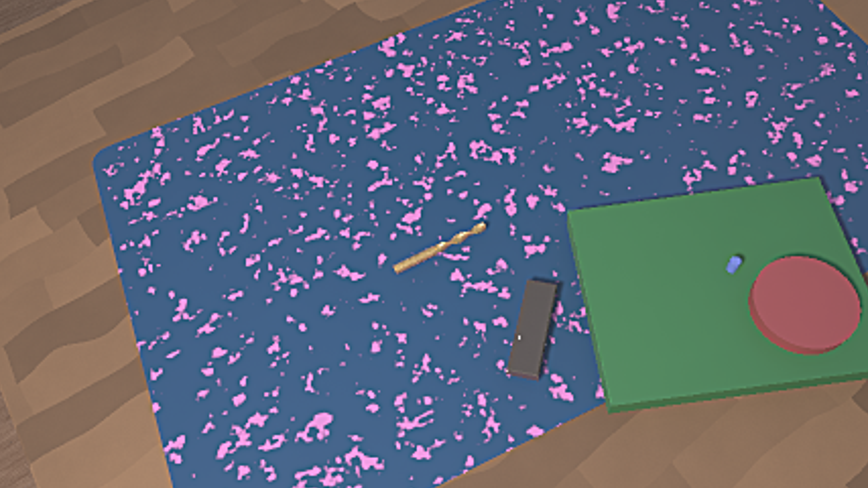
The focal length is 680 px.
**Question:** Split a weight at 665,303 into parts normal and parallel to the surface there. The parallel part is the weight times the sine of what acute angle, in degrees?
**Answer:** 0

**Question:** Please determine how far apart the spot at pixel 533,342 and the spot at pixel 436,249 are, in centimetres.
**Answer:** 8.1

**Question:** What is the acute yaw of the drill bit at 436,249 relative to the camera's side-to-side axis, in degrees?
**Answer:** 27

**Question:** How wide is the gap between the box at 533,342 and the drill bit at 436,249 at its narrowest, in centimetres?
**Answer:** 4.3

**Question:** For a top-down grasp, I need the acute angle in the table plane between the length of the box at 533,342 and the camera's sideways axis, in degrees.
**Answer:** 75

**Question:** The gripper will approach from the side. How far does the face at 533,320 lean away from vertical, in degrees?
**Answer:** 90

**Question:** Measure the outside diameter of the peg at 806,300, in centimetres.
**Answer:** 5.2

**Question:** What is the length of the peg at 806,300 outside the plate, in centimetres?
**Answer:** 0.8

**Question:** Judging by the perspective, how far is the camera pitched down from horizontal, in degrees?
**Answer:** 59

